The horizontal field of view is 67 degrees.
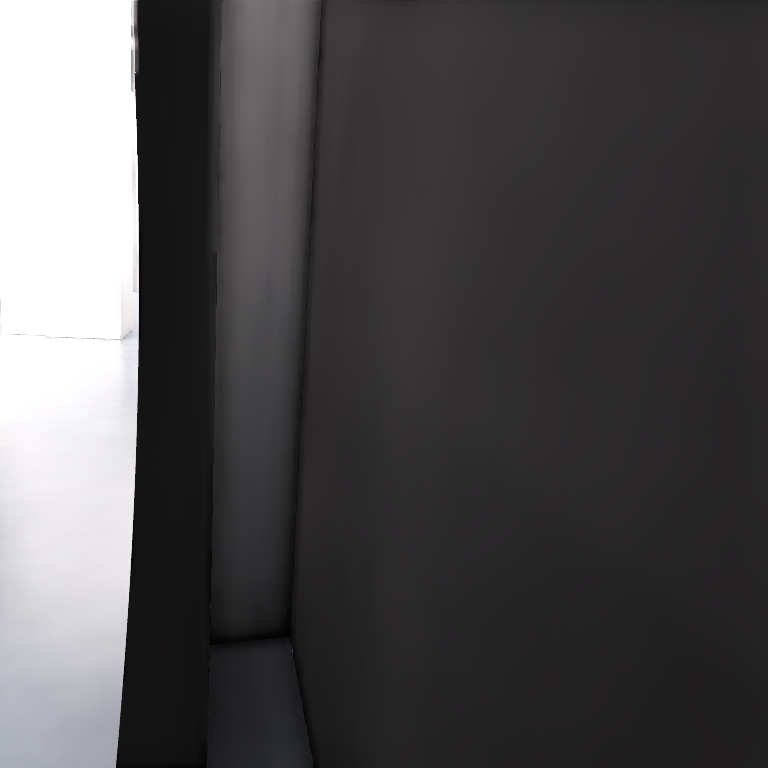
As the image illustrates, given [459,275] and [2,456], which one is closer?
[459,275]

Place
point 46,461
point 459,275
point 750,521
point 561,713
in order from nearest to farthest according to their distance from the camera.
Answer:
point 750,521
point 561,713
point 459,275
point 46,461

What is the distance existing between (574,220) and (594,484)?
0.295ft

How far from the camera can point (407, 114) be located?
380 millimetres

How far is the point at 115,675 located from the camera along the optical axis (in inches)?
31.10

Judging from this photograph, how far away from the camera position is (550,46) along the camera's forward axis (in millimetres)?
215

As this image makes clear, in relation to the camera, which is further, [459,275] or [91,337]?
[91,337]

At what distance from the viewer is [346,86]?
56.8cm

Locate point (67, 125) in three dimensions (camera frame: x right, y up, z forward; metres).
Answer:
(-1.789, 1.461, 3.254)

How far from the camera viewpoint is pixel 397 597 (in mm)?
381

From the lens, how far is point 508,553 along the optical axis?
9.40 inches

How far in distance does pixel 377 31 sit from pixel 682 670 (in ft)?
1.564

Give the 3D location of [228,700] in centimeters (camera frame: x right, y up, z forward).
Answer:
(-20.6, -41.9, 76.2)

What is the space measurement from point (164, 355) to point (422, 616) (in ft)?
1.109

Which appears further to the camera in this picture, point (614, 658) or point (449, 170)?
point (449, 170)

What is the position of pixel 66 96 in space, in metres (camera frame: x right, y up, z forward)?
(-1.777, 1.609, 3.223)

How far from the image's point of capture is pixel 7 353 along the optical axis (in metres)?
2.891

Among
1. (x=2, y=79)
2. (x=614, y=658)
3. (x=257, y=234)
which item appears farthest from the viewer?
(x=2, y=79)

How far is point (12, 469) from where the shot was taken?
145.9cm

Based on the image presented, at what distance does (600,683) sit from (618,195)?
0.499ft

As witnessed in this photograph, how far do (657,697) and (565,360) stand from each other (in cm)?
10.5

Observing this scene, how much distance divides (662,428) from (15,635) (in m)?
1.001

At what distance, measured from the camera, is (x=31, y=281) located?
3416 mm
